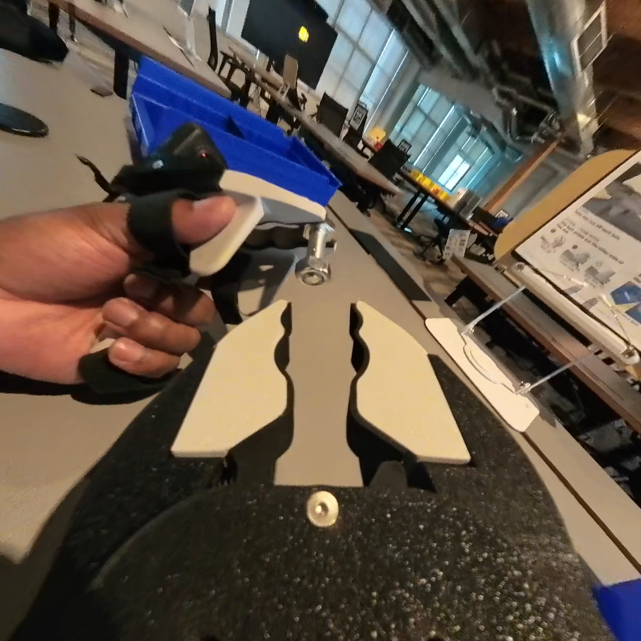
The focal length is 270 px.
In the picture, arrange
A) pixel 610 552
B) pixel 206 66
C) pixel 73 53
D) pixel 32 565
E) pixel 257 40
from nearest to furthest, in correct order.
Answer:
pixel 32 565, pixel 610 552, pixel 73 53, pixel 206 66, pixel 257 40

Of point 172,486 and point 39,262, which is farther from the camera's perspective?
point 39,262

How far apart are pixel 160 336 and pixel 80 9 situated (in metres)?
1.77

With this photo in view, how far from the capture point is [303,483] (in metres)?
0.20

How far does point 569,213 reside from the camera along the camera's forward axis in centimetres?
45.2

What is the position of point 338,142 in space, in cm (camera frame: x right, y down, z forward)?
(19.6, -191.9, 290.3)

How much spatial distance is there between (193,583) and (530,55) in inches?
263.95

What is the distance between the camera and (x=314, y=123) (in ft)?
9.97

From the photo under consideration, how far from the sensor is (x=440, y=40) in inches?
192.96

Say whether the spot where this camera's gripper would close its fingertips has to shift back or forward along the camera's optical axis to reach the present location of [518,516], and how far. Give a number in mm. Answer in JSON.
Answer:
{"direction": "back", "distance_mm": 92}

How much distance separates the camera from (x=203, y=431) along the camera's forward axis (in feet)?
0.21

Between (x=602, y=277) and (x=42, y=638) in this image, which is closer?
(x=42, y=638)

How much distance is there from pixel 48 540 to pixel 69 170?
36.0cm

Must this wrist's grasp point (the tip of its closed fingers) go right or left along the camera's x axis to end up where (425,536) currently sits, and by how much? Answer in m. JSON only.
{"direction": "right", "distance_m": 0.018}

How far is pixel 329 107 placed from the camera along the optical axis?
3.72 m

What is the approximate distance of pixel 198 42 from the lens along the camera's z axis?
128.97 inches

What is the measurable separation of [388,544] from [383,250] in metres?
0.70

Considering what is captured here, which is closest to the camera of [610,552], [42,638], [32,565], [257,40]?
[42,638]

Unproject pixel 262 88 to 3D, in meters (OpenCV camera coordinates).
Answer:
(-0.713, -2.858, 3.310)

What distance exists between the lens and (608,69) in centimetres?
360.4

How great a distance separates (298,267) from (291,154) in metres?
0.56

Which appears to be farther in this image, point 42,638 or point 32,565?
point 32,565

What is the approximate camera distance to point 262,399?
0.07 meters

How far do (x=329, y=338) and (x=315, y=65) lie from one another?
616.5cm

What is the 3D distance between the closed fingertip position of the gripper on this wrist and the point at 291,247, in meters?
0.05

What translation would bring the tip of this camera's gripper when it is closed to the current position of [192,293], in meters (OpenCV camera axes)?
(-0.076, -0.005, 0.018)

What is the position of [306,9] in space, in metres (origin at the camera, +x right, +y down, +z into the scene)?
(-0.212, -4.756, 4.109)
